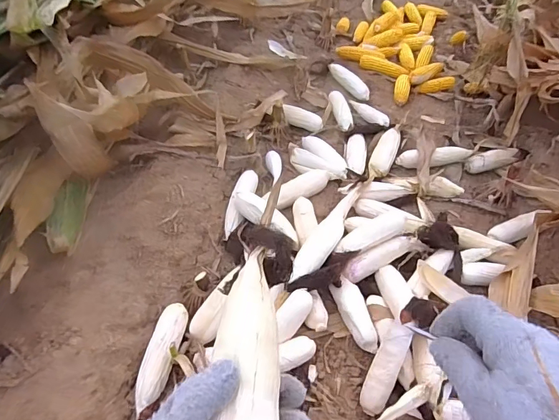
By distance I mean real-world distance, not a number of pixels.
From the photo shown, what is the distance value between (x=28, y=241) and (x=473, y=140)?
126.4 cm

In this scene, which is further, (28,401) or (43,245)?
(43,245)

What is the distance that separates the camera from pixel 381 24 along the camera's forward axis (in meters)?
1.668

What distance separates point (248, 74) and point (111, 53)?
435mm

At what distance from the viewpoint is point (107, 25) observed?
134.8 cm

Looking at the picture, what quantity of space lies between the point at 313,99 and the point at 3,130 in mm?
874

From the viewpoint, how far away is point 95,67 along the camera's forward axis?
1.229 metres

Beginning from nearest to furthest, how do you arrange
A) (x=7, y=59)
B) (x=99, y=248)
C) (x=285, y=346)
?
(x=285, y=346), (x=99, y=248), (x=7, y=59)

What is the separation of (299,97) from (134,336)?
938 mm

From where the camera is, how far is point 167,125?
1266 mm

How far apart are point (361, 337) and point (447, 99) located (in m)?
0.962

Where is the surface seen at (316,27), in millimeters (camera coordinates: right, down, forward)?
(154, -742, 1703)

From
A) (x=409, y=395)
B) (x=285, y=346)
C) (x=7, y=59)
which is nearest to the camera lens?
(x=409, y=395)

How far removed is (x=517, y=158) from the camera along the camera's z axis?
121.8 centimetres

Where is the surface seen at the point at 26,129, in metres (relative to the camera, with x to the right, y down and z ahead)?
(-0.630, -0.202, 1.104)

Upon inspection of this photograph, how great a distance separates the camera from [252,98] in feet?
4.566

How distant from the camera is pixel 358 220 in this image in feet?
3.299

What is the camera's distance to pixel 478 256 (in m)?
0.980

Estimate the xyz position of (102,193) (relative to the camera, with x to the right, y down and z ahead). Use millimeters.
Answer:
(-447, -41, 1106)

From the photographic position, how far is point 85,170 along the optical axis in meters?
1.088

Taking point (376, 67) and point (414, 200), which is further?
point (376, 67)

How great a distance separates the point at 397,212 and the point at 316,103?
1.929 ft

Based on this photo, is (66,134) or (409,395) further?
(66,134)
